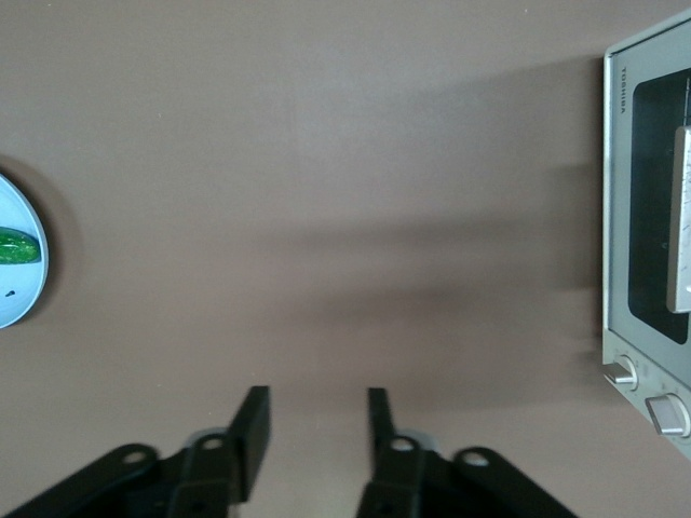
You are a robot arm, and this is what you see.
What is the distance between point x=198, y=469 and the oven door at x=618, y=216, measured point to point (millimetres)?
473 millimetres

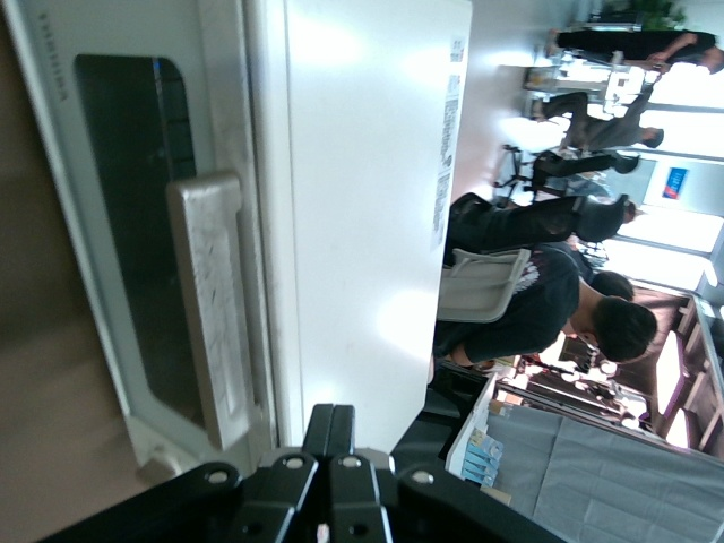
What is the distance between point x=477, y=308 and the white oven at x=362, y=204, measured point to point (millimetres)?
1307 millimetres

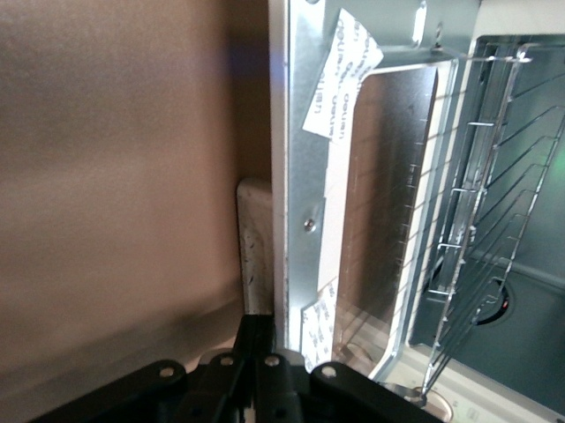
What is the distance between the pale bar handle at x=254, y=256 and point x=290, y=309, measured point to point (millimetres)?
26 millimetres

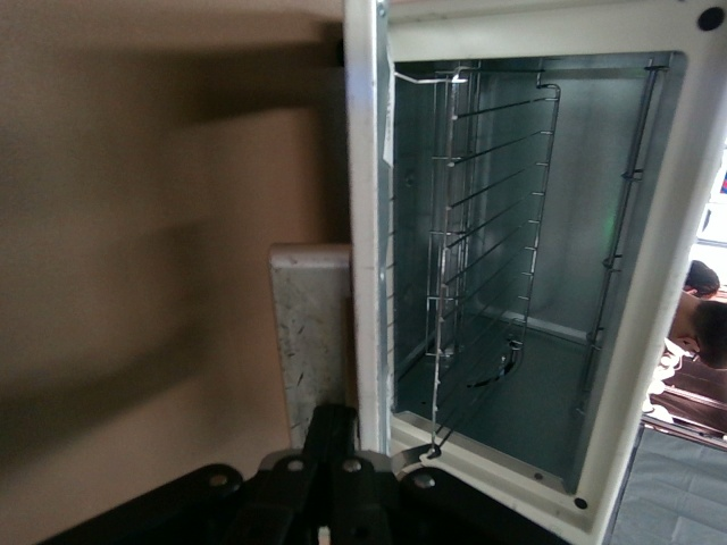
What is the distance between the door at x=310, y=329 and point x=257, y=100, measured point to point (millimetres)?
148 millimetres

